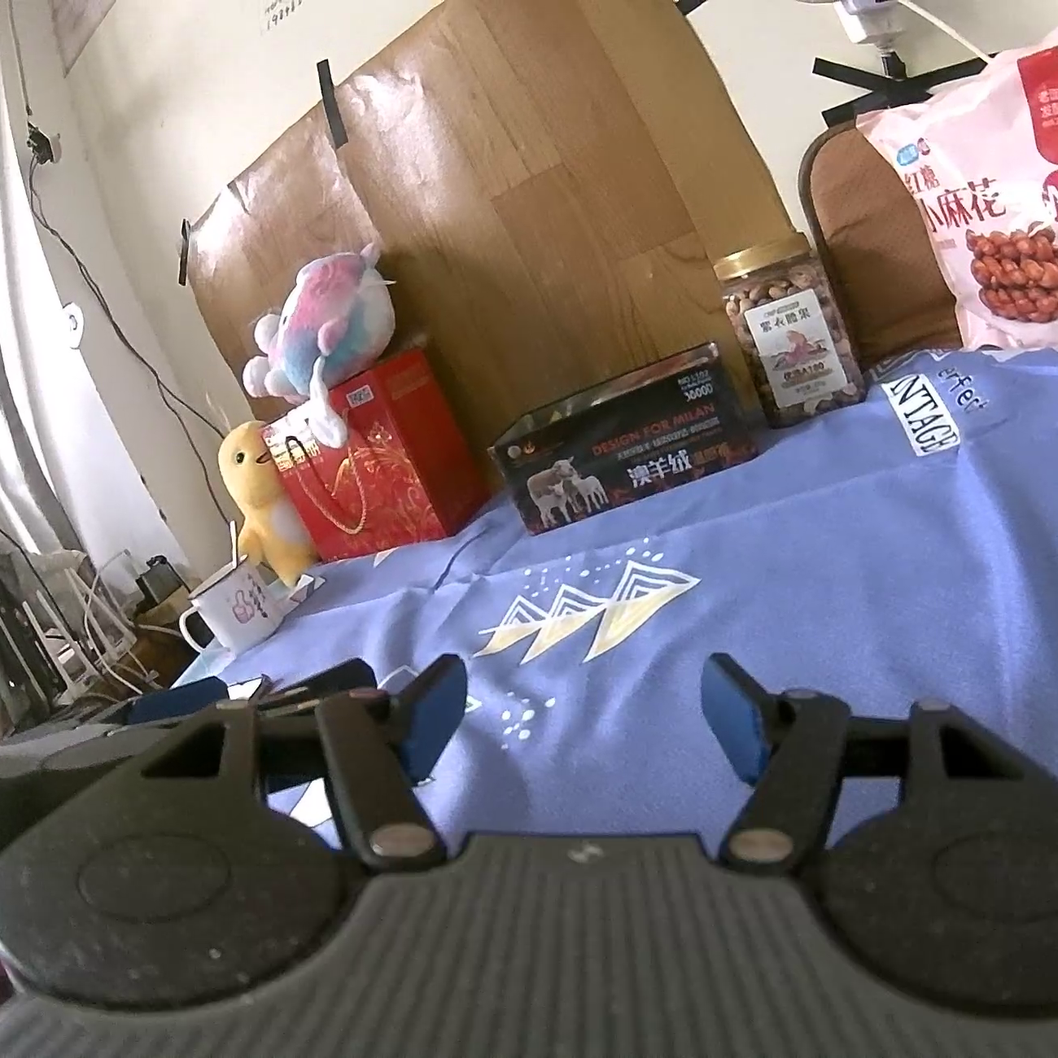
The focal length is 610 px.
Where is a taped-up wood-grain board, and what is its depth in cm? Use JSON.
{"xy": [554, 167], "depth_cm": 53.4}
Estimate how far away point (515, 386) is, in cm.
67.0
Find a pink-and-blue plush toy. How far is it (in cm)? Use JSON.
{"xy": [333, 328], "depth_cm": 54.2}
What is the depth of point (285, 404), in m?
0.746
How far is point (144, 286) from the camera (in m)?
0.750
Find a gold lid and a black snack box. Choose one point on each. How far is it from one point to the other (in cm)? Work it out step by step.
Gold lid: at (793, 244), depth ~ 44.7 cm
Black snack box: at (667, 424), depth ~ 45.9 cm
Difference in the image plane ~ 19.3 cm
Depth difference = 45.9 - 44.7 = 1.2 cm
Distance = sqrt(difference in the image plane**2 + depth difference**2) = sqrt(19.3**2 + 1.2**2) = 19.3 cm
